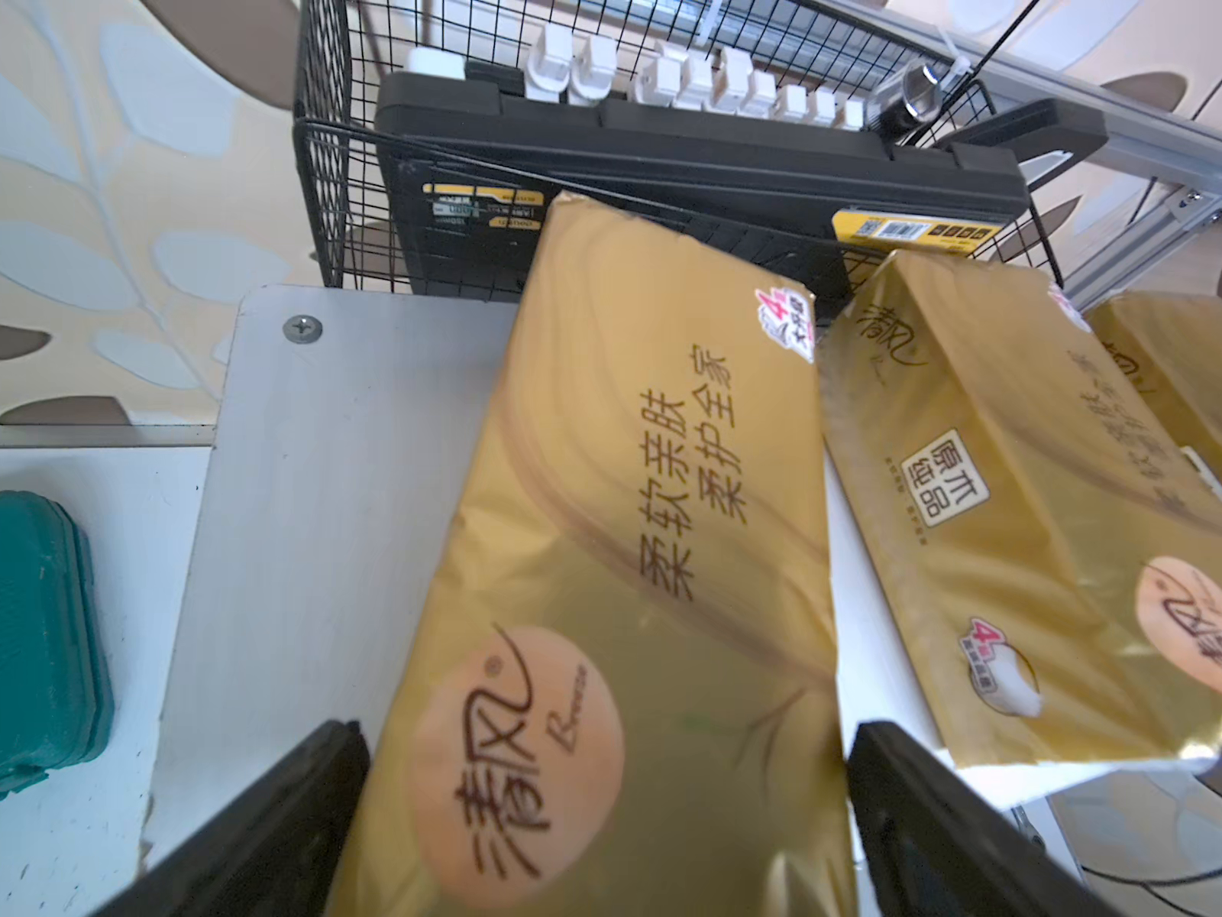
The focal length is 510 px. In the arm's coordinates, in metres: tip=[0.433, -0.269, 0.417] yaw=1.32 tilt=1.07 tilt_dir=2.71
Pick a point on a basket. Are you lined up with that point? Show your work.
Basket: pixel (323, 199)
Where the gripper would land if it went straight down: (610, 747)
Error right in the picture ≈ -0.093 m
Error up in the picture ≈ 0.153 m
Picture right, in the arm's axes = (cos(yaw), sin(yaw)) = (cos(1.32), sin(1.32)) = (0.248, 0.969)
Picture up, in the arm's axes = (-sin(yaw), cos(yaw)) = (-0.969, 0.248)
Move = error right · picture right + error up · picture up = -0.093 · (0.248, 0.969) + 0.153 · (-0.969, 0.248) = (-0.171, -0.052) m
New position = tip + move = (0.433, -0.269) + (-0.171, -0.052) = (0.262, -0.321) m
Length of the move = √((-0.171)² + (-0.052)²) = 0.179 m
Lined up (within 0.02 m)? 0.179 ≥ 0.02, so no
